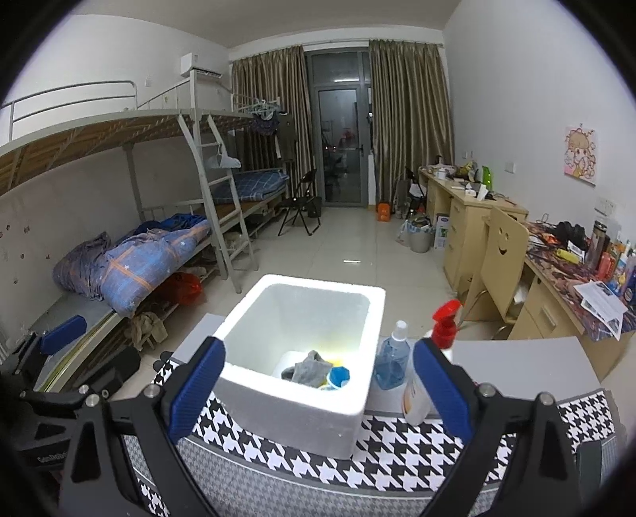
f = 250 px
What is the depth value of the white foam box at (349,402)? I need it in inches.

6.9

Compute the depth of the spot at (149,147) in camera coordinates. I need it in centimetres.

190.1

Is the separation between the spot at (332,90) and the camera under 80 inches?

No

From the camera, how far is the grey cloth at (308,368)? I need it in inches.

11.8

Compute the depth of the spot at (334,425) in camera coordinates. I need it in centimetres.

18.2

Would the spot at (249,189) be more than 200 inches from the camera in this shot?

No

